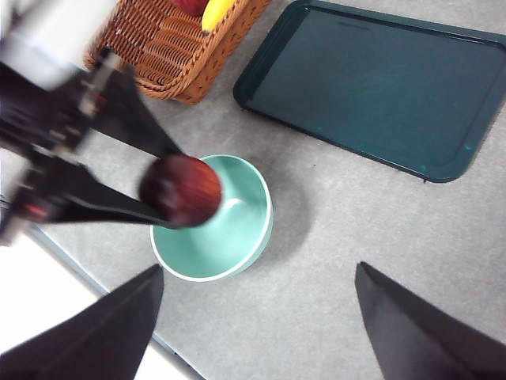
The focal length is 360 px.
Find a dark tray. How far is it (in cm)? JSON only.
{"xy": [405, 93], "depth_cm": 35.6}
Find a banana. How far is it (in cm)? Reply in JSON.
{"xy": [209, 21], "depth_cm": 42.6}
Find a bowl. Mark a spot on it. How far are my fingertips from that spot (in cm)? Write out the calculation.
Where the fingertips would meet: pixel (262, 274), depth ≈ 12.3 cm
Bowl: pixel (217, 249), depth ≈ 36.2 cm
Ahead = object depth - fingertip depth = 36.2 - 12.3 = 23.9 cm
Right of the fingertips ≈ -4.4 cm
Down from the fingertips ≈ 3.2 cm
Distance = √(ahead² + right² + down²) = √(23.9² + (-4.4)² + 3.2²) = 24.5 cm
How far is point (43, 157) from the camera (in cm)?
20.1
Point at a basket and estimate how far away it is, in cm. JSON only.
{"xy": [176, 61], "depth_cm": 48.4}
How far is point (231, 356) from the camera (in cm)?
32.2
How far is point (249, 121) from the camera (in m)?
0.414
